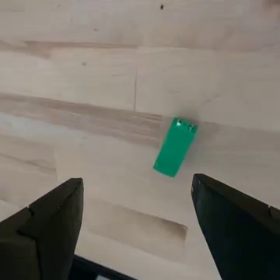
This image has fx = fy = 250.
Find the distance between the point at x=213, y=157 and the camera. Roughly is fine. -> 19 centimetres
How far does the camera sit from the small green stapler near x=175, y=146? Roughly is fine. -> 17 centimetres
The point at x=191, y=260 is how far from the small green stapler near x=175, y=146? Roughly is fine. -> 12 centimetres
